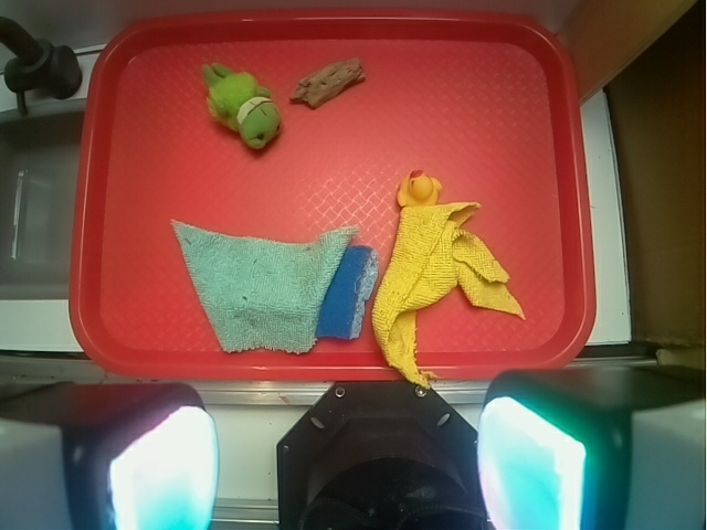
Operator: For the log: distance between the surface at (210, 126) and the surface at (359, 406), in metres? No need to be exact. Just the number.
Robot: 0.26
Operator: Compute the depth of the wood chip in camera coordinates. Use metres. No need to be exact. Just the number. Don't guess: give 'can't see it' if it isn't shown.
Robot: 0.31
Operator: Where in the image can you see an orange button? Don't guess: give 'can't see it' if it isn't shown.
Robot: can't see it
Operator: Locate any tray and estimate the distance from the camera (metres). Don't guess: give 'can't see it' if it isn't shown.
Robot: (345, 354), 0.29 m
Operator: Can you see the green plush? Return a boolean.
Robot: true
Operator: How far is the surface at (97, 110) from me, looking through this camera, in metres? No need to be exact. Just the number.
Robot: 0.30
